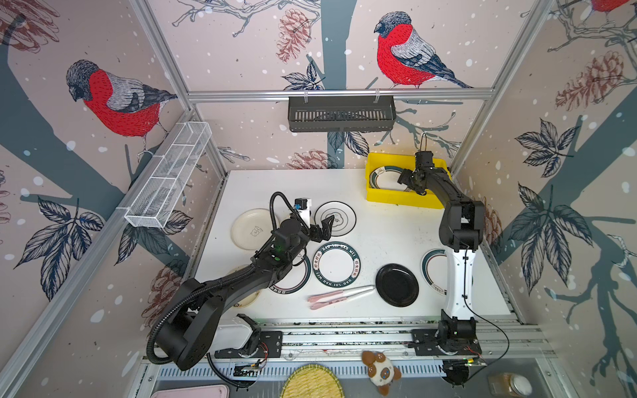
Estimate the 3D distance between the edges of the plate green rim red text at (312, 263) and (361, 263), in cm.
18.5
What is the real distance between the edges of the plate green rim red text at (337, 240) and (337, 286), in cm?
17.4
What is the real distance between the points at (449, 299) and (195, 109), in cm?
114.5
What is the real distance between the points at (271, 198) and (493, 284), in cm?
85.6
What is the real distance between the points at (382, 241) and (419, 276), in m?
0.18
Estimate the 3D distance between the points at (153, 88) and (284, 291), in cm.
82.1
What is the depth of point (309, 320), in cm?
81.0
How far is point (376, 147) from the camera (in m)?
1.20
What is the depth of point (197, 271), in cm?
91.0
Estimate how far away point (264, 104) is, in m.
1.02
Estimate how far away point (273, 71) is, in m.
0.92
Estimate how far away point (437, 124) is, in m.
1.10
